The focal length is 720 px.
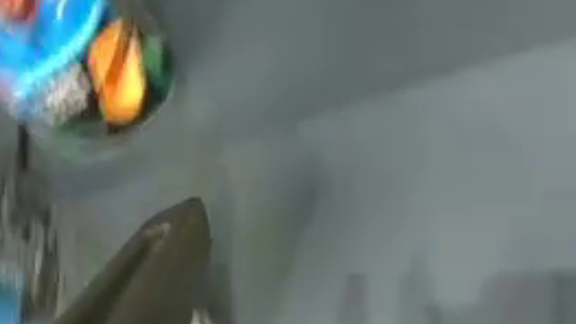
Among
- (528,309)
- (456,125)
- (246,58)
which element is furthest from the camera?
(246,58)

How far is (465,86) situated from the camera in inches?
11.53

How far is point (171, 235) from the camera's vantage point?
4.52 inches

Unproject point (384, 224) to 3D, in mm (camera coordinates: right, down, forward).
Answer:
(36, 23, 268)

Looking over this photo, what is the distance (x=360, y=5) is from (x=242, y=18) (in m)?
0.056

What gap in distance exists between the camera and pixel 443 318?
238 mm

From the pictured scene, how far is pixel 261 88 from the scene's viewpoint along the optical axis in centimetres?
32.7

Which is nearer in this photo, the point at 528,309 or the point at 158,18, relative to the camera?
the point at 528,309

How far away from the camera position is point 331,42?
33.0 centimetres

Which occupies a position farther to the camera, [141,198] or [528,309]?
[141,198]

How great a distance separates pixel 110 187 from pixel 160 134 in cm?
3.1

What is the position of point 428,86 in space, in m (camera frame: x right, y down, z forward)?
(0.058, -0.031, 0.299)

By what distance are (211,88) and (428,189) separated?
11.4cm

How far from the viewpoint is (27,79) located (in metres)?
0.301

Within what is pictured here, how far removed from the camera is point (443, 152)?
0.278 meters

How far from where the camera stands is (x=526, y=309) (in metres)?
0.230

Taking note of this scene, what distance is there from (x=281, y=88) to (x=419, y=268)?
0.359 feet

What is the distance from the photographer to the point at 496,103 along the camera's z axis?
28.3 centimetres

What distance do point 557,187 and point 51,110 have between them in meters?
0.203

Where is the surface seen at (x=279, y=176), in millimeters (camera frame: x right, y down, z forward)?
(-3, 6, 296)

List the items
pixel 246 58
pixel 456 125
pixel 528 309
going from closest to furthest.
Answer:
pixel 528 309, pixel 456 125, pixel 246 58

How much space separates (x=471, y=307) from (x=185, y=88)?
0.168 meters

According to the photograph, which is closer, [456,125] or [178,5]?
[456,125]
